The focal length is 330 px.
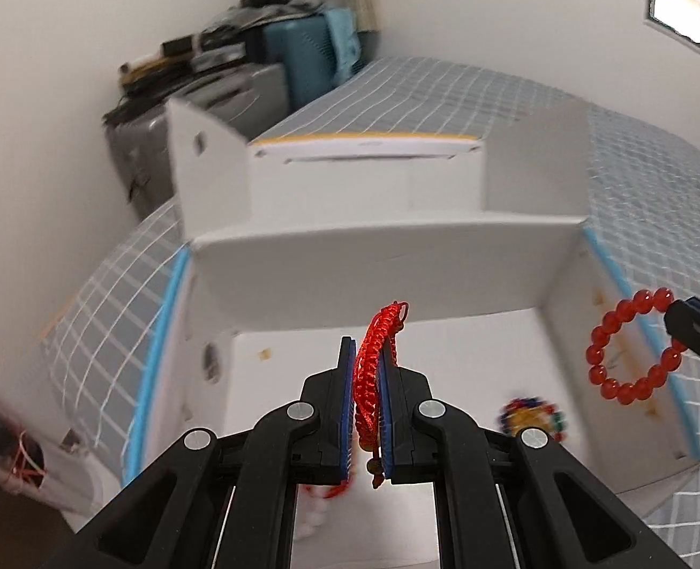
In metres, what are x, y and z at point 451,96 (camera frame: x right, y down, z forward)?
(0.286, -0.535, 0.798)

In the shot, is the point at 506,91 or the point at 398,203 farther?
the point at 506,91

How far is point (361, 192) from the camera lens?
441 millimetres

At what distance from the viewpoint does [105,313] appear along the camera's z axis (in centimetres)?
32.4

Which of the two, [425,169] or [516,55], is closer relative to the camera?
[425,169]

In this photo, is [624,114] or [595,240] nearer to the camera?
[595,240]

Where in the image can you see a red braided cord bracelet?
(374,362)

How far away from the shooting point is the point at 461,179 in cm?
44.2

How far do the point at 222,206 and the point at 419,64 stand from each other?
985 millimetres

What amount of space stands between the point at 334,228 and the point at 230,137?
0.704ft

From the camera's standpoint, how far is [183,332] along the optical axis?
0.663 feet

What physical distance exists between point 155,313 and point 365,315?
0.234 m

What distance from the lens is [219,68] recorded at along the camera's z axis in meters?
0.648

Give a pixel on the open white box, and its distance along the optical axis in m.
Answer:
[377,267], 0.259 m

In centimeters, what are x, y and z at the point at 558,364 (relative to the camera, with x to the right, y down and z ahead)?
(20.5, 8.2, 27.1)

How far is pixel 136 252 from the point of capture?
39.2 centimetres

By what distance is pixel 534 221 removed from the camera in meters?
0.232

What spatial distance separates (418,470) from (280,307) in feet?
0.774

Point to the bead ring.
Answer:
[628,352]

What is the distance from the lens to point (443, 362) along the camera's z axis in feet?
0.940
